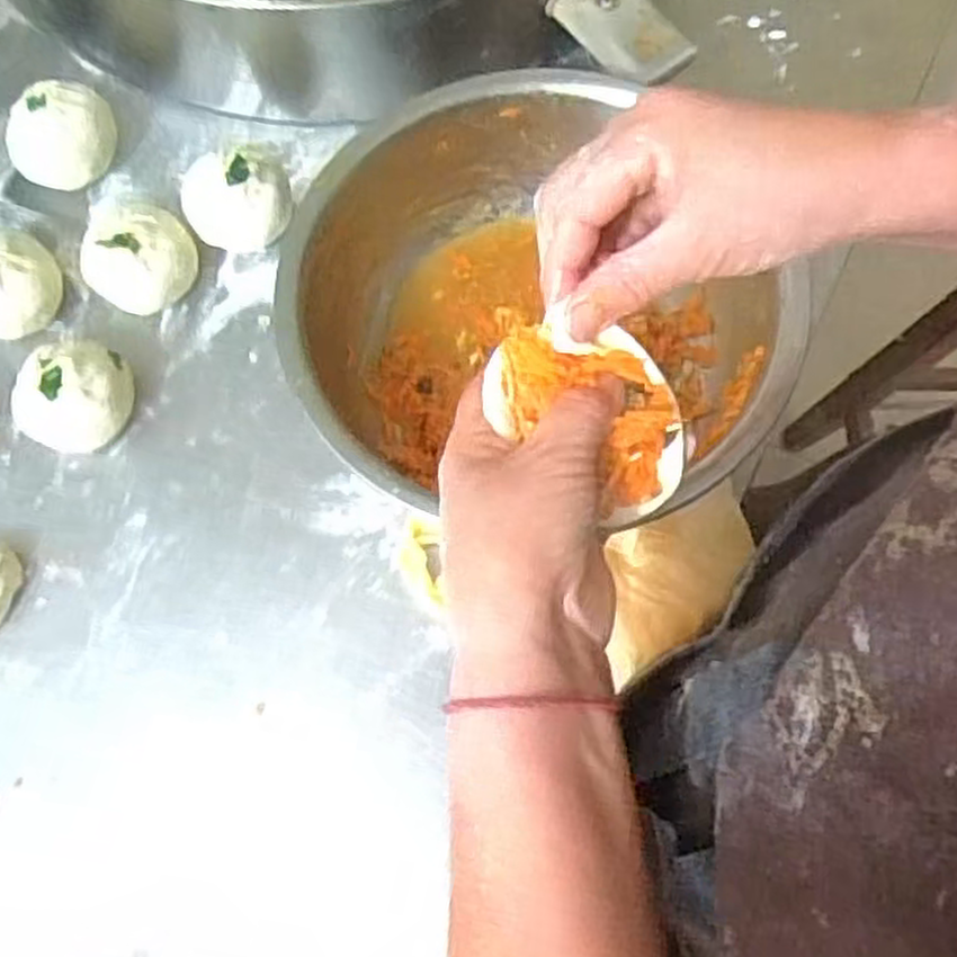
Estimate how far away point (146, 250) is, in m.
0.477
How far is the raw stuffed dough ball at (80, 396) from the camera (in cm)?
47.9
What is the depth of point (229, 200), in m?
0.485
